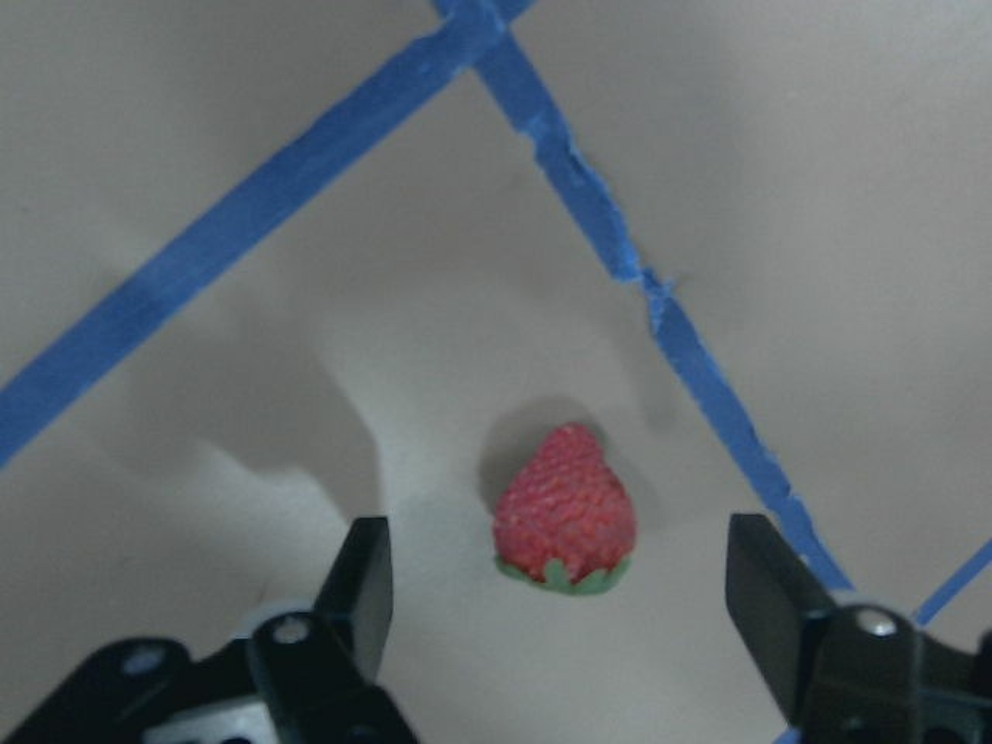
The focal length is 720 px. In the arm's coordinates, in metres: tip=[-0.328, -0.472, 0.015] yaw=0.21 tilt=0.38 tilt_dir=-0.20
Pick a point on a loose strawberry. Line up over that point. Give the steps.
Loose strawberry: at (564, 506)
Spot straight below the gripper: (559, 545)
Offset right in the picture ≈ -0.001 m
Offset up in the picture ≈ 0.014 m
Picture right, in the arm's axes = (cos(yaw), sin(yaw)) = (cos(0.21), sin(0.21)) = (0.978, 0.208)
Picture up, in the arm's axes = (-sin(yaw), cos(yaw)) = (-0.208, 0.978)
Move = offset right · picture right + offset up · picture up = -0.001 · (0.978, 0.208) + 0.014 · (-0.208, 0.978) = (-0.004, 0.013) m
Goal = tip + move = (-0.328, -0.472) + (-0.004, 0.013) = (-0.332, -0.459) m
Distance to move = √((-0.004)² + 0.013²) = 0.014 m
Already lined up (within 0.02 m)? 0.014 < 0.02, so yes
